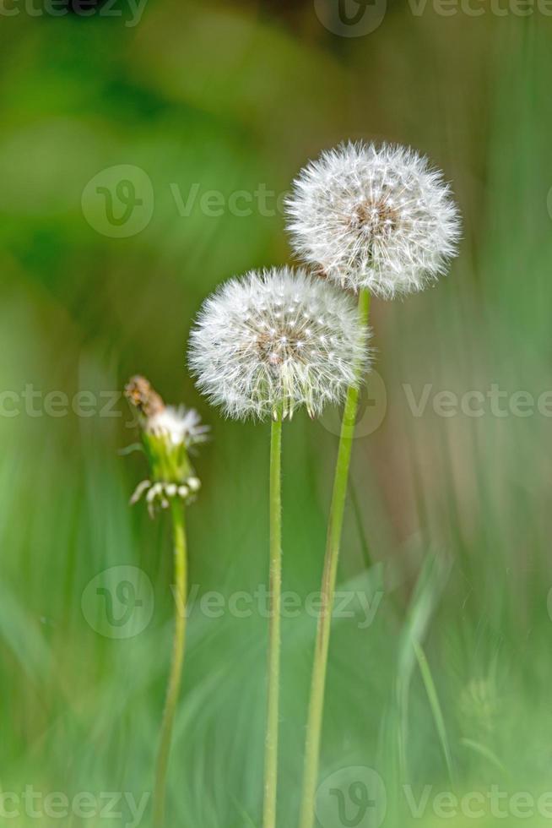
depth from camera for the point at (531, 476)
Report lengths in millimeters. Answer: Its depth is about 437 mm.
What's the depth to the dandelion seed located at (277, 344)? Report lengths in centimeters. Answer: Around 34.6 cm.
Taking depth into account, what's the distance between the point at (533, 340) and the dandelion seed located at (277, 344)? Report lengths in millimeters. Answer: The distance is about 136 mm.
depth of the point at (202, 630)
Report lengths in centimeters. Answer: I'd estimate 43.8 cm.
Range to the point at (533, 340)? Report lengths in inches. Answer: Somewhere near 17.9 in.
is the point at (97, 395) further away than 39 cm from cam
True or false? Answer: true
